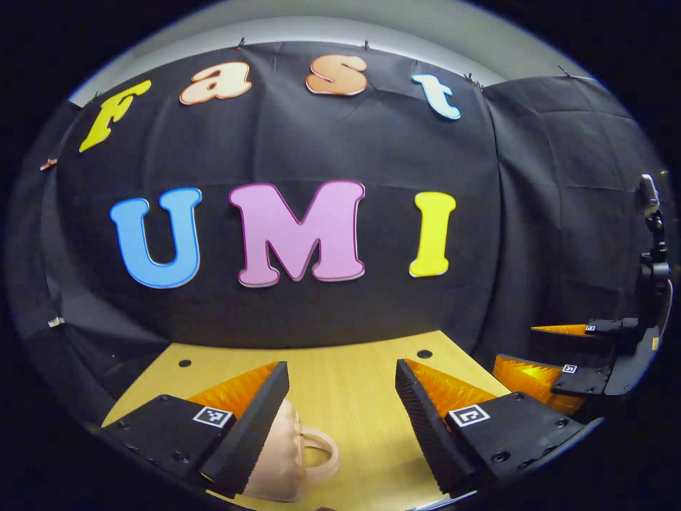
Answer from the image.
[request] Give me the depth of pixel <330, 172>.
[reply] 20.4 in
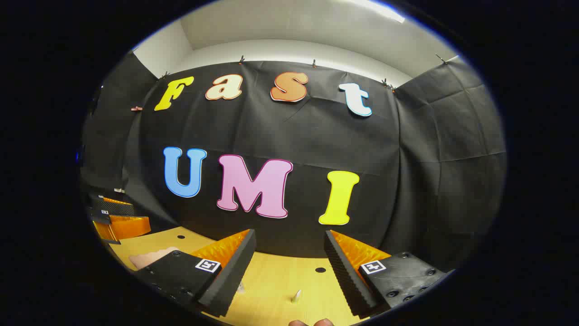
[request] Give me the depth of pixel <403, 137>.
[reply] 25.9 in
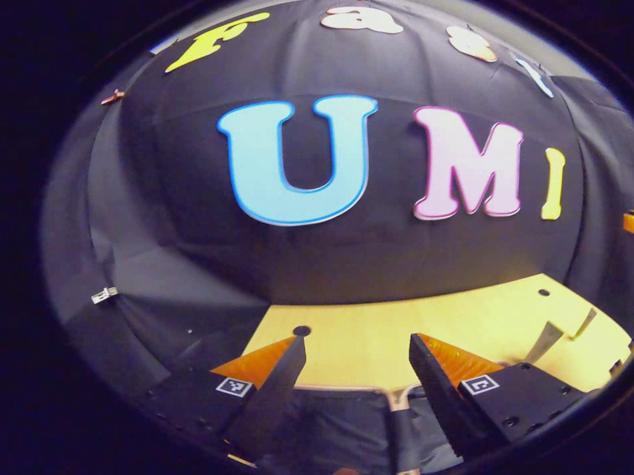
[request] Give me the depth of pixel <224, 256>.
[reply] 21.6 in
